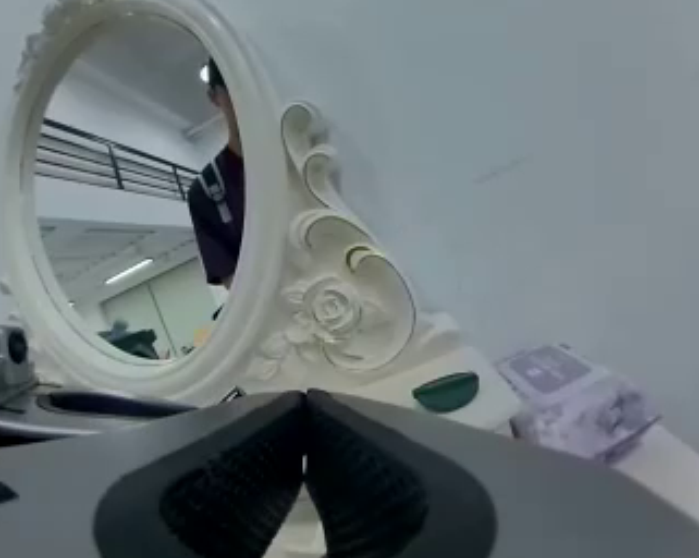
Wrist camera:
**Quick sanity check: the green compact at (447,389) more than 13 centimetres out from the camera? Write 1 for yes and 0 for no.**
1

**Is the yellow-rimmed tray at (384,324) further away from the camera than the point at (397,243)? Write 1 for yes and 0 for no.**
I can't see the yellow-rimmed tray here.

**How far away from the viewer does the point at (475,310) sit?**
That's 39.4 centimetres.

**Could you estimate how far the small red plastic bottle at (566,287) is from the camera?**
I don't see a small red plastic bottle.

